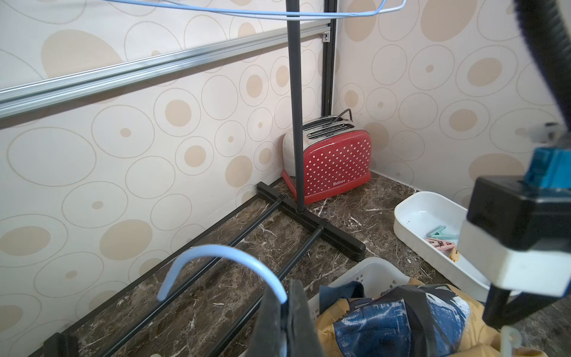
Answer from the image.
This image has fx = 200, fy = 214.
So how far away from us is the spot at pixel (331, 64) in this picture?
73.1 cm.
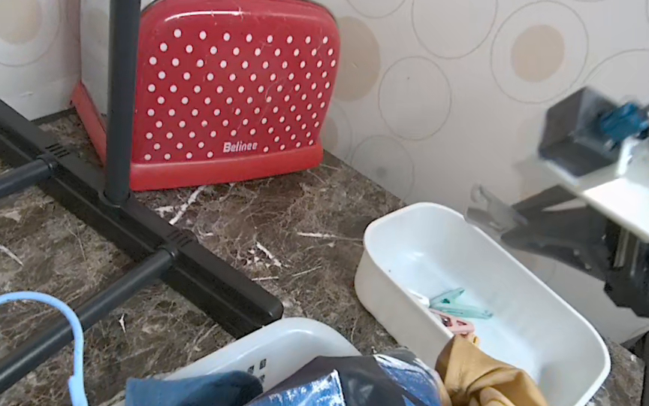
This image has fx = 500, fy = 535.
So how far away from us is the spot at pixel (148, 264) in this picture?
43.0 cm.
